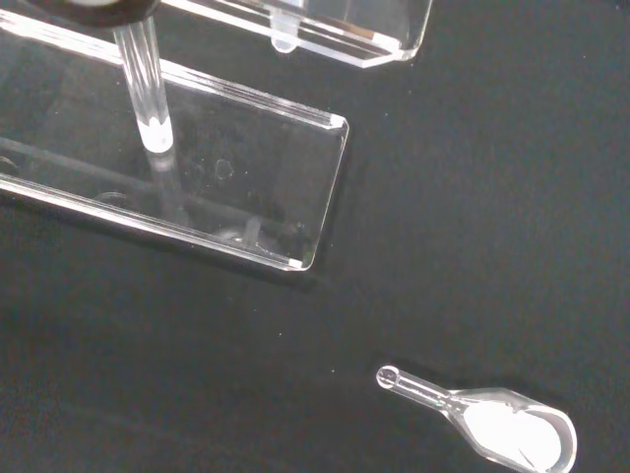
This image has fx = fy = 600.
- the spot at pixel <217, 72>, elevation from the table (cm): 0.0
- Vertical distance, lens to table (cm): 31.4
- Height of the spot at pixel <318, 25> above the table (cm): 18.2
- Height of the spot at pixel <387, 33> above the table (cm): 18.5
